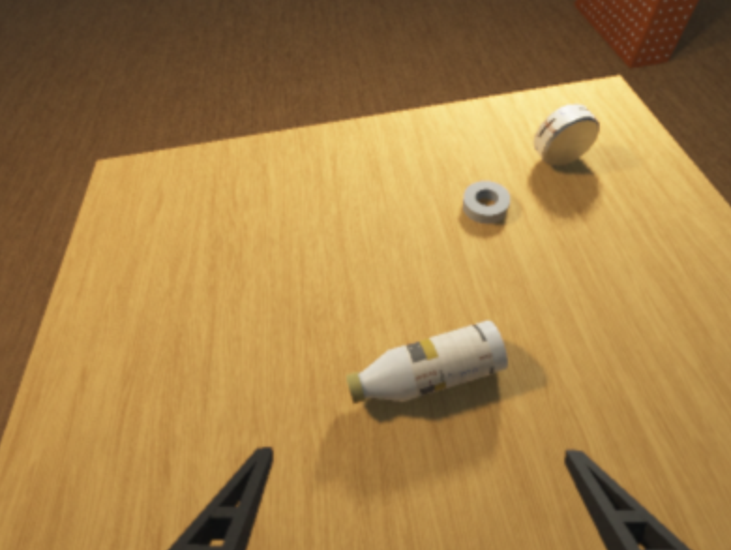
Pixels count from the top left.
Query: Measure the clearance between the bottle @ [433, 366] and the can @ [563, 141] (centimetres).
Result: ~27.8 centimetres
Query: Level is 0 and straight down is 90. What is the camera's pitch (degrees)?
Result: ~57 deg
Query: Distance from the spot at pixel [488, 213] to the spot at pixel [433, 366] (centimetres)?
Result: ~24.1 centimetres
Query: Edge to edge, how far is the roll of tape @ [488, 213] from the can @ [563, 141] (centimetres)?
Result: ~7.5 centimetres
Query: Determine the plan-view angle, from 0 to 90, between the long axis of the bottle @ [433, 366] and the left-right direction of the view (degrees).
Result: ~15 deg
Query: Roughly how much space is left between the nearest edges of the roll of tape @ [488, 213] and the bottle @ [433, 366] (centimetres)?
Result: ~16.4 centimetres
